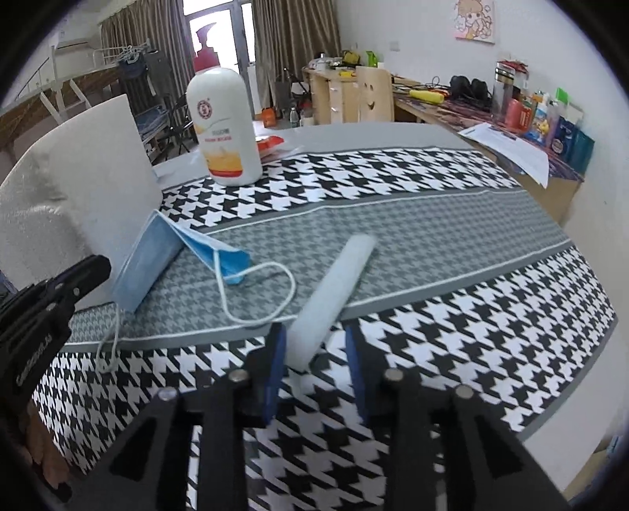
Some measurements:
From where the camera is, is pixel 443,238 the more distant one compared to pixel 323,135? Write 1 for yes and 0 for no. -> 0
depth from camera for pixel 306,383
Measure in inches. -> 4.9 inches
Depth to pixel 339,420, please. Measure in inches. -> 4.3 inches
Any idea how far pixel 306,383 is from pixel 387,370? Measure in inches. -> 2.6 inches
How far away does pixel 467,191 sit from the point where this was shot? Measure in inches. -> 9.4 inches
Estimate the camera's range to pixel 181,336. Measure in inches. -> 5.8 inches
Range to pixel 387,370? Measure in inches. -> 2.9 inches
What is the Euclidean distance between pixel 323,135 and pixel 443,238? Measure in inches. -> 10.6 inches
